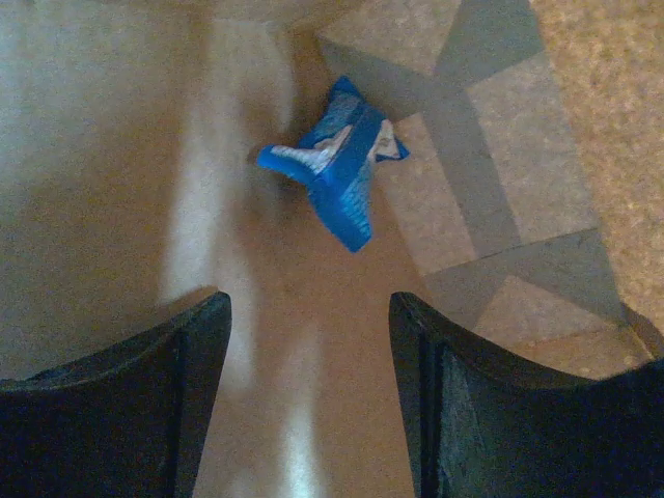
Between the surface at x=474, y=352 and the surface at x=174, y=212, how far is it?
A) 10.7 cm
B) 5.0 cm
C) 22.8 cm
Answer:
A)
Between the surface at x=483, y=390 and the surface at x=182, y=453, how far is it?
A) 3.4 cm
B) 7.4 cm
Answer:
B)
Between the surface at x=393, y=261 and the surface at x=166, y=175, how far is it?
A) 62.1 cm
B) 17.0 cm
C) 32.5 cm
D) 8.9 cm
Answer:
B)
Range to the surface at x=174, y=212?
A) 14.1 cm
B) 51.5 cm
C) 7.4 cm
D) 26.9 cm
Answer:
A)
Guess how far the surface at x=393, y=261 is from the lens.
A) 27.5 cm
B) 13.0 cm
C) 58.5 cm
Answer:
A)
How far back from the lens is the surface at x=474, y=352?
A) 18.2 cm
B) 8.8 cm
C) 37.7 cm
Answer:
B)
